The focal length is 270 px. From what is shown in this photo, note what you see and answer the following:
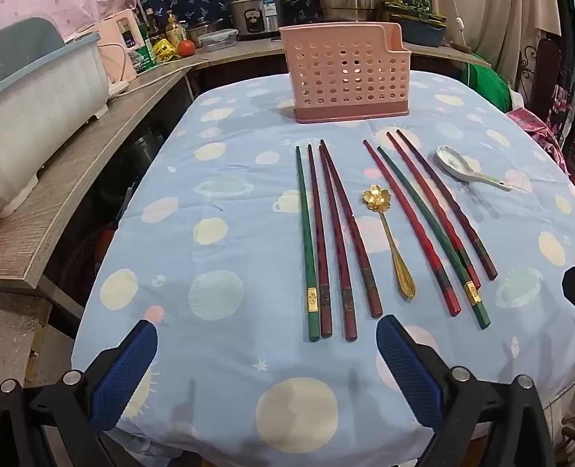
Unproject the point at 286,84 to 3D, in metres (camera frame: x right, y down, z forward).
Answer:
(0.003, -0.317, 0.511)

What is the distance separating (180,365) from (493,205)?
335mm

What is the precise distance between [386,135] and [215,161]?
231mm

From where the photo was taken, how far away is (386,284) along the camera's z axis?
194 millimetres

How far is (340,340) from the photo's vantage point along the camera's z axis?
0.171m

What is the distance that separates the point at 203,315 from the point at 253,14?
1086 mm

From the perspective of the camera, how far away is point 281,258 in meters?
0.222

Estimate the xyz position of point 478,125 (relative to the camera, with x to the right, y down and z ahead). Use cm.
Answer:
(32.5, -18.2, 33.9)

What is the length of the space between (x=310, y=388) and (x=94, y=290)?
22.9 centimetres

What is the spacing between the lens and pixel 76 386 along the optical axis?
5.3 centimetres

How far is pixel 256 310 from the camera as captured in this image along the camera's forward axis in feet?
0.634

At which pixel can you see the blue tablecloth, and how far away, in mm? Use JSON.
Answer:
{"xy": [219, 184], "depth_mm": 298}

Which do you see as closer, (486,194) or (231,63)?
(486,194)

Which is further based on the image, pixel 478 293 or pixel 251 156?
pixel 251 156

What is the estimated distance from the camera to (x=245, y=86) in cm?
54.2

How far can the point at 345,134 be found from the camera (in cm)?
34.1

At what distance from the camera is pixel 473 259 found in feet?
0.639

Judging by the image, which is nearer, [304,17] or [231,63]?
[231,63]
